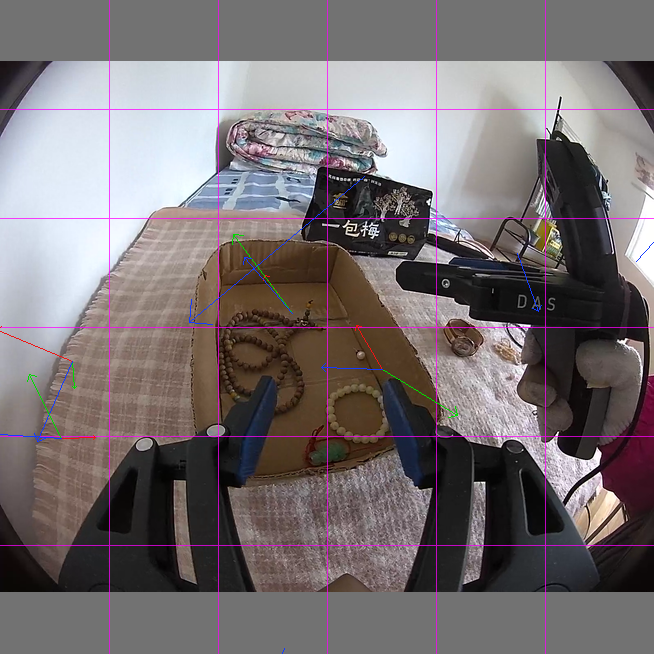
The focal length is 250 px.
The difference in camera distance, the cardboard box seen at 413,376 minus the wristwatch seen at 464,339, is -3.8 inches.
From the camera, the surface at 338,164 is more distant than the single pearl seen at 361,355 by 29.9 inches.
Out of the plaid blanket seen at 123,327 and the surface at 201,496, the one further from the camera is the plaid blanket seen at 123,327.
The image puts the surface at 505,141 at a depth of 51.1 inches.
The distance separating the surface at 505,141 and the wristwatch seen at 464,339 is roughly 87.3 inches.
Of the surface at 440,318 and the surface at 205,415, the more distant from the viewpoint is the surface at 440,318.
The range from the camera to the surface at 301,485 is 6.6 inches.
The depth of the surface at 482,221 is 73.5 inches.
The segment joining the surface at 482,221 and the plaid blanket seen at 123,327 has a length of 98.4 inches.
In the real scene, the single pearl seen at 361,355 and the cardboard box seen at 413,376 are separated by 2.9 inches, point to point.
